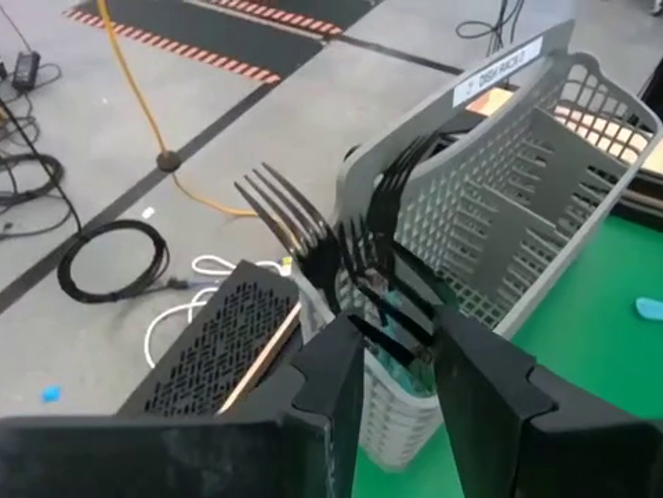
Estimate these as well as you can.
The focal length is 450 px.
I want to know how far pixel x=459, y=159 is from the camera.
0.29 metres
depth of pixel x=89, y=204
1.70 metres
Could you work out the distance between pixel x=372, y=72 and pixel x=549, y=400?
2.35 metres
